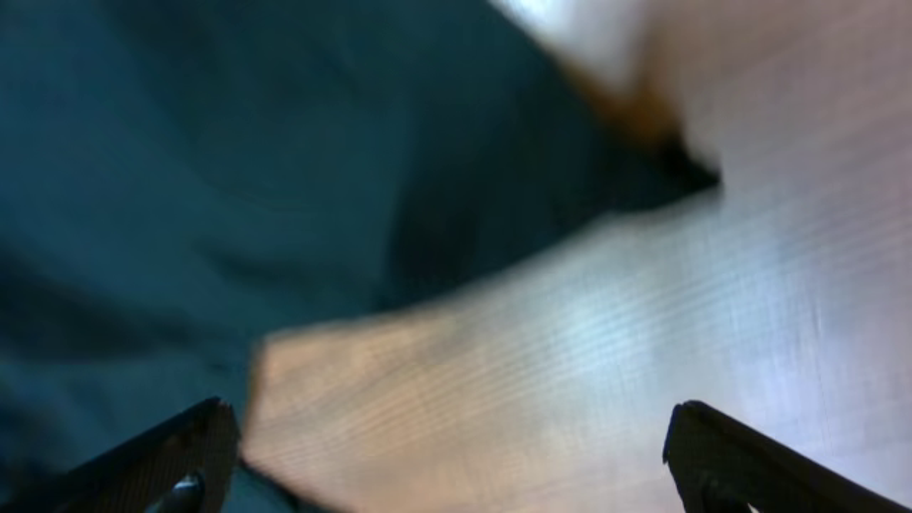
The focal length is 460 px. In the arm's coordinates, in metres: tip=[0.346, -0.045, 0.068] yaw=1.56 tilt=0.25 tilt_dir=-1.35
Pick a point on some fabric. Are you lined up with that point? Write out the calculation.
Fabric: pixel (287, 161)
Spot straight below the gripper: (506, 257)
Offset right in the picture ≈ -0.077 m
Offset up in the picture ≈ 0.028 m
Picture right, in the arm's axes = (cos(yaw), sin(yaw)) = (cos(1.56), sin(1.56)) = (0.011, 1.000)
Picture up, in the arm's axes = (-sin(yaw), cos(yaw)) = (-1.000, 0.011)
Move = offset right * picture right + offset up * picture up = -0.077 * (0.011, 1.000) + 0.028 * (-1.000, 0.011) = (-0.029, -0.077) m
Target = tip + move = (0.346, -0.045) + (-0.029, -0.077) = (0.317, -0.122) m
Distance to move = sqrt((-0.029)^2 + (-0.077)^2) = 0.082 m
Lined up (within 0.02 m)? 0.082 >= 0.02, so no
